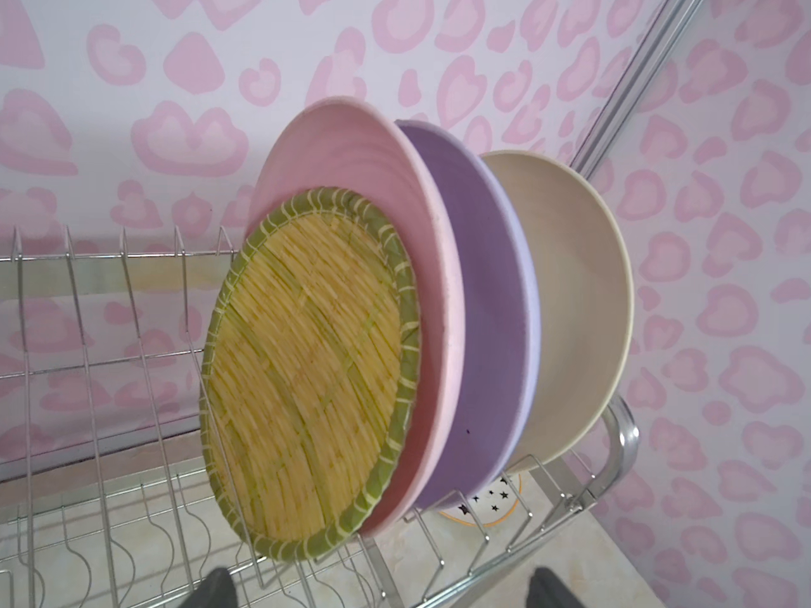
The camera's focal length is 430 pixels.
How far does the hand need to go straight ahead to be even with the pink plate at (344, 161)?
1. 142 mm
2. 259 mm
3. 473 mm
1. 142 mm

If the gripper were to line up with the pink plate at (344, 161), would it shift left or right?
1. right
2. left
2. left

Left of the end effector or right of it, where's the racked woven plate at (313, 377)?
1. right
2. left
2. left

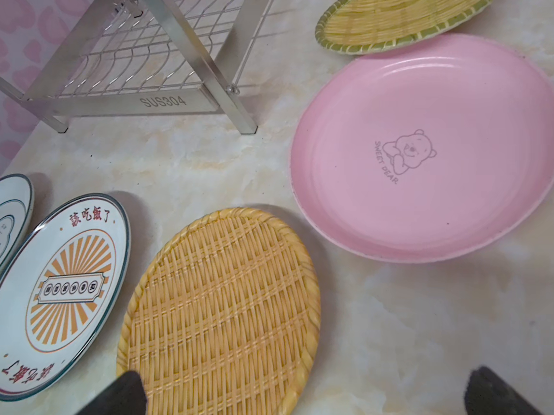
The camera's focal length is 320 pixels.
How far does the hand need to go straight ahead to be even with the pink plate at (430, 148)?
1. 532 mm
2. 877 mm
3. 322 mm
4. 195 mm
4. 195 mm

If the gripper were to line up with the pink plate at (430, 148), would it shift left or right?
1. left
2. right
2. right

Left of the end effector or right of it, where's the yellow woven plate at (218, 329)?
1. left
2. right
1. left

